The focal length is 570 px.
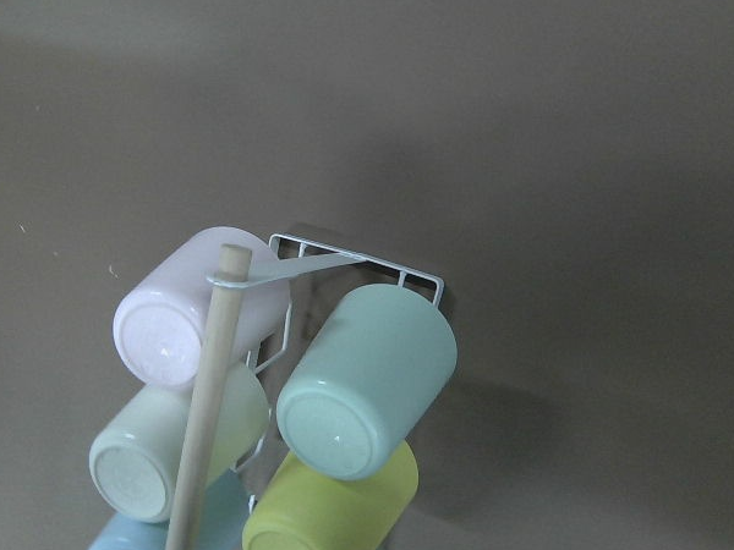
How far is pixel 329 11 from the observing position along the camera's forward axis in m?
0.42

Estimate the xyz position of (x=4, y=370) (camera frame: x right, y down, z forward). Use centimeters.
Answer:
(-33.4, 8.9, 52.6)

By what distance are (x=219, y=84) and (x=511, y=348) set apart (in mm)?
297

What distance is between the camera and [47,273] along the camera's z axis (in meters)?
0.51

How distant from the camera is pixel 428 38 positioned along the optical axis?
39.5 centimetres

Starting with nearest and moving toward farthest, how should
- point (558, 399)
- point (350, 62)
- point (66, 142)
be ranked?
1. point (558, 399)
2. point (350, 62)
3. point (66, 142)

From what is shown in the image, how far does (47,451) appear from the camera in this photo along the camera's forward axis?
51.6cm

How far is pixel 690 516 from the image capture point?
1.165 feet

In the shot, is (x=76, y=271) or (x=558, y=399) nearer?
(x=558, y=399)

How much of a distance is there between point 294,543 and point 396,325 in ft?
0.37

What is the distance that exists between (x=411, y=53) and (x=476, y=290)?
171 millimetres

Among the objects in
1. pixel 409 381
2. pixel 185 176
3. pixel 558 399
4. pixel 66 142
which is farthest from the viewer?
pixel 66 142

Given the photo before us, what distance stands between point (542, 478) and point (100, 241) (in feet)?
1.30

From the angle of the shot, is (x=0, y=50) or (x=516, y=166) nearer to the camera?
(x=516, y=166)

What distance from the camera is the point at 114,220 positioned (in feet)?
1.58

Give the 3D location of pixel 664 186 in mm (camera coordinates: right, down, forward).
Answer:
(186, -55, 353)

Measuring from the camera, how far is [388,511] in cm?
29.4

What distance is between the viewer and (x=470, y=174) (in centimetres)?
39.0

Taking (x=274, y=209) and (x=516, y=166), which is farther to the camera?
(x=274, y=209)

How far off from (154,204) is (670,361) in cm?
39.8

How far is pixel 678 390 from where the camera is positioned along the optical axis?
35.5 centimetres

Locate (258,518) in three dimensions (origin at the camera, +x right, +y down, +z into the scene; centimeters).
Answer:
(-5.2, 11.7, 27.3)

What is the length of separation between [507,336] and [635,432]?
10.1 centimetres
